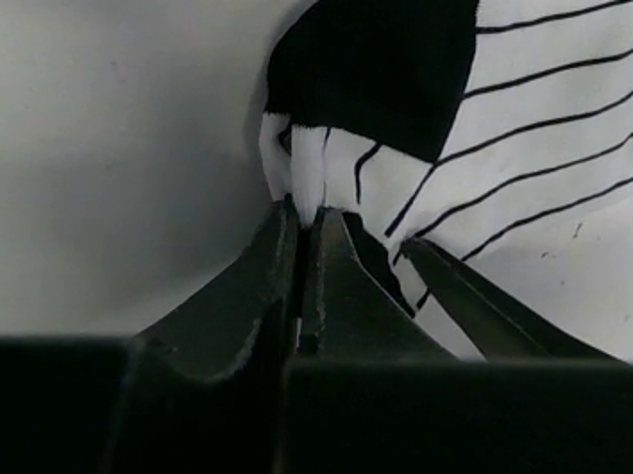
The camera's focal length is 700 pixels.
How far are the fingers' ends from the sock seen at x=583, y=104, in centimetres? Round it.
10 cm

